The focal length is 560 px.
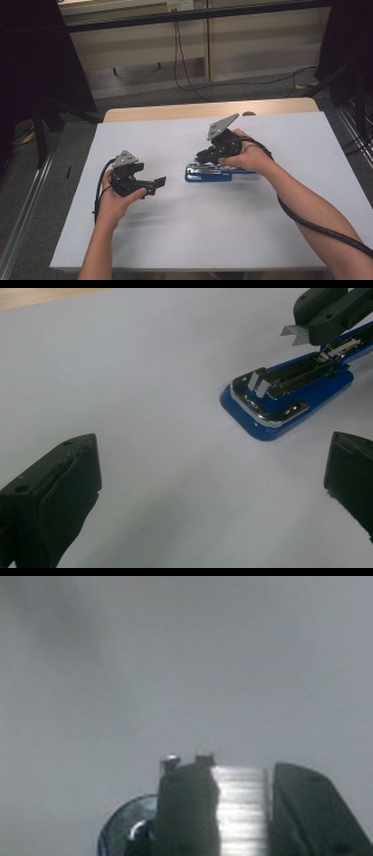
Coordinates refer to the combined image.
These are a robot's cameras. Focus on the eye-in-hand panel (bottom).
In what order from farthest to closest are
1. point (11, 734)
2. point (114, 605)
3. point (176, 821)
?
point (114, 605)
point (11, 734)
point (176, 821)

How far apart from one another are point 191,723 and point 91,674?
0.151 feet

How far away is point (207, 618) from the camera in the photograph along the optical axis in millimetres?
241

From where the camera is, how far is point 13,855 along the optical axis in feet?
0.570

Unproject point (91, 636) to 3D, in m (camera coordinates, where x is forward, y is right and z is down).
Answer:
(0.235, -0.039, -0.032)

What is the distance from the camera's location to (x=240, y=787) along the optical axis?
9.2cm

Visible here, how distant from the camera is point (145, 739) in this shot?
0.202m

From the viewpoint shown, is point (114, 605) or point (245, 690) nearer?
point (245, 690)

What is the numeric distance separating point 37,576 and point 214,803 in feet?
0.656

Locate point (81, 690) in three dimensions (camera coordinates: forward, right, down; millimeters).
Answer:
(216, -40, -9)

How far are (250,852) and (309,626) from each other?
166 mm

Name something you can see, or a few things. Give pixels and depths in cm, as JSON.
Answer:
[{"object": "silver staple strip", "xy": [238, 816], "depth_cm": 8.9}]

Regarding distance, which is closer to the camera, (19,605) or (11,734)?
(11,734)

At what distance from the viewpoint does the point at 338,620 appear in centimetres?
23.9

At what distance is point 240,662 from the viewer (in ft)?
0.738

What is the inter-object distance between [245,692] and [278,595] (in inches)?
2.29

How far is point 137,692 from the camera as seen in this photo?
8.48 inches

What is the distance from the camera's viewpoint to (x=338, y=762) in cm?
19.4
